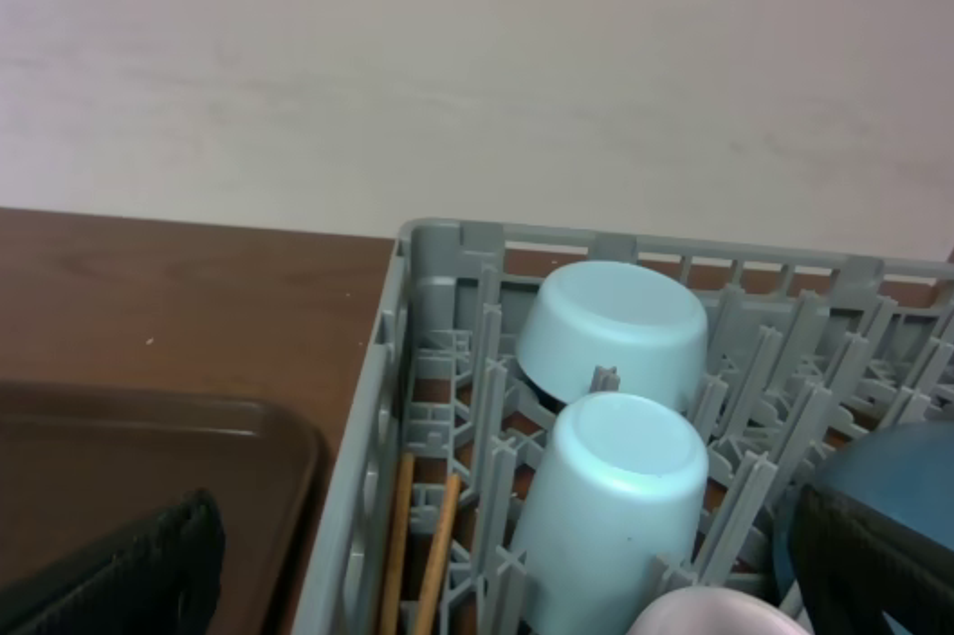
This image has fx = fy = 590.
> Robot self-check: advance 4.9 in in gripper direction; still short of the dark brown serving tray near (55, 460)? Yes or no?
yes
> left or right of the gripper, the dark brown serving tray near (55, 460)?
left
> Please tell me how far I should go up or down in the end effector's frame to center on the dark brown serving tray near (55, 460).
down by 4.9 in
